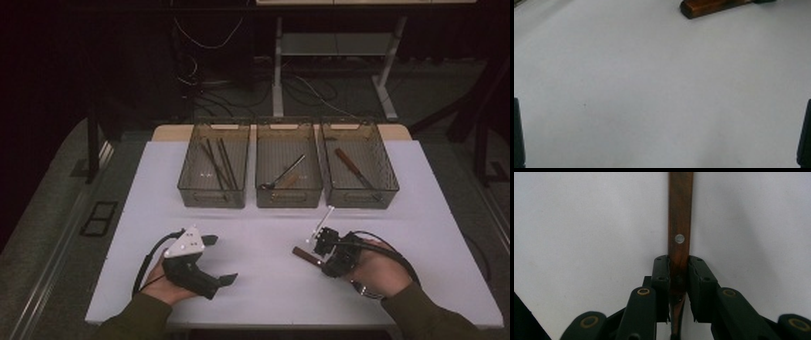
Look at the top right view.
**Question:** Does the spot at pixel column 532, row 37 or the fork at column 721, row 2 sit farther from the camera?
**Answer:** The fork at column 721, row 2

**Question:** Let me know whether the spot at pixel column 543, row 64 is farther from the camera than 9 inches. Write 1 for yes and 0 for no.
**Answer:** 0

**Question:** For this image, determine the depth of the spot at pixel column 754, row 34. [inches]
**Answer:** 9.0 inches

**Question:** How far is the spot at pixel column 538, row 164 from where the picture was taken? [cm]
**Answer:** 13.0 centimetres

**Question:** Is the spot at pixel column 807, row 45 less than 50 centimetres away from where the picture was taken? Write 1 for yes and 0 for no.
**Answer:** 1

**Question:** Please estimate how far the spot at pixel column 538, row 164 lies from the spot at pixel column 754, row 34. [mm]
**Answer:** 181 millimetres

